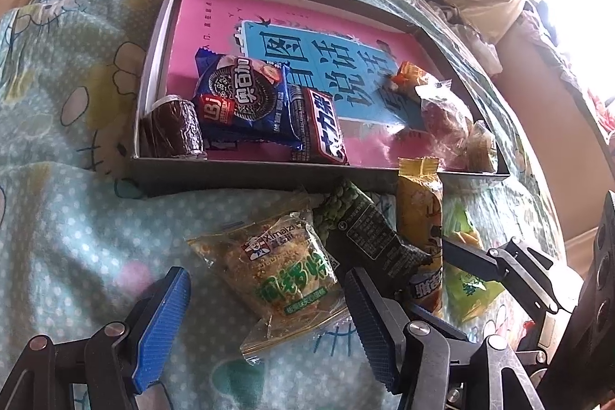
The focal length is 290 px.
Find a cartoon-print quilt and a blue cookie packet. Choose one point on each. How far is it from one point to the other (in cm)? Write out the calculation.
Cartoon-print quilt: at (33, 235), depth ~ 9.6 cm
Blue cookie packet: at (241, 95), depth ~ 15.0 cm
Difference in the image plane ~ 11.8 cm
Depth difference = 15.0 - 9.6 = 5.4 cm
Straight-line distance = sqrt(difference in the image plane**2 + depth difference**2) = sqrt(11.8**2 + 5.4**2) = 13.0 cm
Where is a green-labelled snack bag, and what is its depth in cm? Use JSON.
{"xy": [471, 295], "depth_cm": 16.7}
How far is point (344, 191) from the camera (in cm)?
14.3
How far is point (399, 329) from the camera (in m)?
0.07
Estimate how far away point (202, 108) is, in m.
0.14
